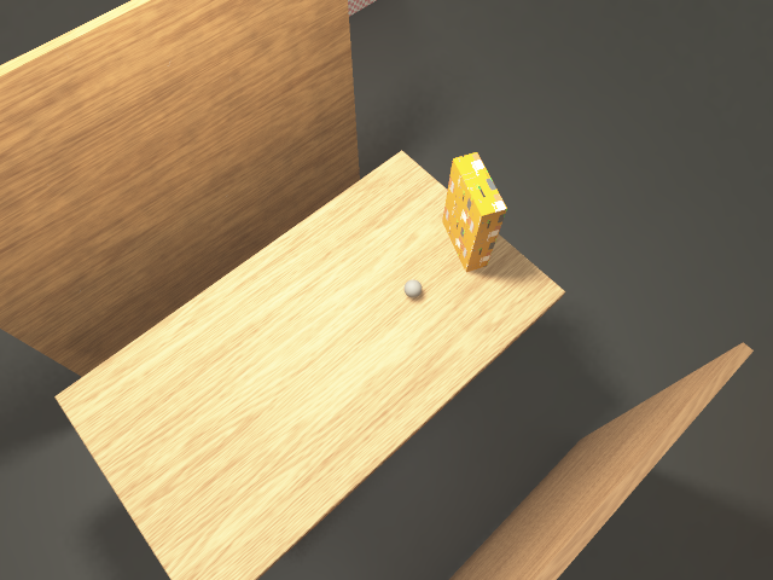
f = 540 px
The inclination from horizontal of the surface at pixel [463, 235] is 90°.
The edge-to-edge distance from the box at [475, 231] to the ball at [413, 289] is 111 mm.
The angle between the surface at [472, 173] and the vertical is 90°.
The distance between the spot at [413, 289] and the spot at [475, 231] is 185 mm.
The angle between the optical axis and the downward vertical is 26°.
